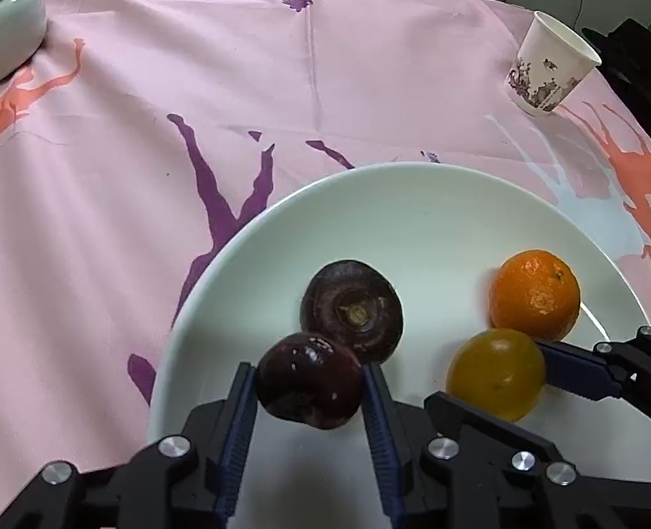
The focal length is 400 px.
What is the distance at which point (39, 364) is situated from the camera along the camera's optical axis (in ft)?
0.44

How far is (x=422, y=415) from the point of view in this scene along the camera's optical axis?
0.09 m

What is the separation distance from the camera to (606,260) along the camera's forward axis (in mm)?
188

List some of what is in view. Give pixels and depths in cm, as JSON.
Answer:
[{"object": "orange", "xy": [534, 299], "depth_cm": 15.6}, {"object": "citrus", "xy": [495, 373], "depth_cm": 13.0}, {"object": "white plate", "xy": [437, 211], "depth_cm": 19.2}, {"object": "paper cup", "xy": [550, 66], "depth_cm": 26.5}, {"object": "dark red plum", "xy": [310, 389], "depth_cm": 10.8}, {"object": "pink patterned cloth", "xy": [113, 185], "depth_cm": 18.9}]

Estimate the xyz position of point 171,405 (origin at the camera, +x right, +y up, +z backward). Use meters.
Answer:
(-0.049, -0.045, -0.114)

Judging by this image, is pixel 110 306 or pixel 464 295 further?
pixel 464 295

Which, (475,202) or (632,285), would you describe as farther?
(632,285)

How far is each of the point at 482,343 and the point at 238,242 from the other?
0.327 ft

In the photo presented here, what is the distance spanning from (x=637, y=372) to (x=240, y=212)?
192mm

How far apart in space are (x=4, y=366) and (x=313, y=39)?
0.32 metres

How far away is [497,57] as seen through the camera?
0.35 m

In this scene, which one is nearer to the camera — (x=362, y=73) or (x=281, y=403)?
(x=281, y=403)

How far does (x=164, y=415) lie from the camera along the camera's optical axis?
0.11 metres

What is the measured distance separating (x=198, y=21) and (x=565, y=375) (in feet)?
1.17

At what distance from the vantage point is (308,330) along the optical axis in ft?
0.48

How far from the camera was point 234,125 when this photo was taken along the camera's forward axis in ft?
0.74

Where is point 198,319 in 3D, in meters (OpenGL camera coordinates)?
(-0.043, -0.019, -0.130)

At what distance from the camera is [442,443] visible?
7.8cm
